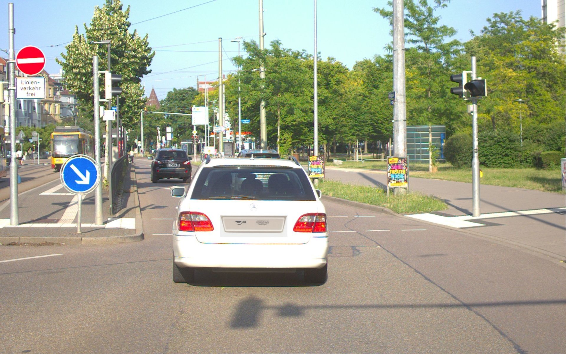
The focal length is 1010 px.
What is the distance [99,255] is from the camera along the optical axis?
14.4 m

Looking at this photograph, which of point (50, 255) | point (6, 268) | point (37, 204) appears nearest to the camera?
point (6, 268)

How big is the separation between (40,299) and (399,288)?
12.9ft

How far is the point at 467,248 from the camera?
15.6 meters

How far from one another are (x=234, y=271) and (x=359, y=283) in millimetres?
1787

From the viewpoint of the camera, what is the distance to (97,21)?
34073mm

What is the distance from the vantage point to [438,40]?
4856cm

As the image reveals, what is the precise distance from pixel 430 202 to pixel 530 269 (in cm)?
1183

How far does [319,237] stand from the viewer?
34.5 ft

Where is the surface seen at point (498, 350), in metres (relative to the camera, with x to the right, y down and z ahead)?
(1.70, 1.37, 7.87)

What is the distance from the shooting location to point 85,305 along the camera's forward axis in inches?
388

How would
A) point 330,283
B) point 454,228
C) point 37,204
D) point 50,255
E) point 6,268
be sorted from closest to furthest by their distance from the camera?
point 330,283
point 6,268
point 50,255
point 454,228
point 37,204

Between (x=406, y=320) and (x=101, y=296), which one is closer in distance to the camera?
(x=406, y=320)

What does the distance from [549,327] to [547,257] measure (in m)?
5.75

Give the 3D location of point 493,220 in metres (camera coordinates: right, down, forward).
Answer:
(4.35, 0.95, 20.62)

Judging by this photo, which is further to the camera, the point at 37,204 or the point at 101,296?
the point at 37,204

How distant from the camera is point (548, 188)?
29231 millimetres

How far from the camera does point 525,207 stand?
75.3 ft

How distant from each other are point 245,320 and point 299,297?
1.59 metres

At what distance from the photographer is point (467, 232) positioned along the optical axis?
18347 millimetres

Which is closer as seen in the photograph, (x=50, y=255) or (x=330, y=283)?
(x=330, y=283)

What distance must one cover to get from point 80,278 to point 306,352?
4.94 metres

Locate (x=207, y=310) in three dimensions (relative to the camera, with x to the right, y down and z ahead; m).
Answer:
(-0.71, 1.31, 9.76)
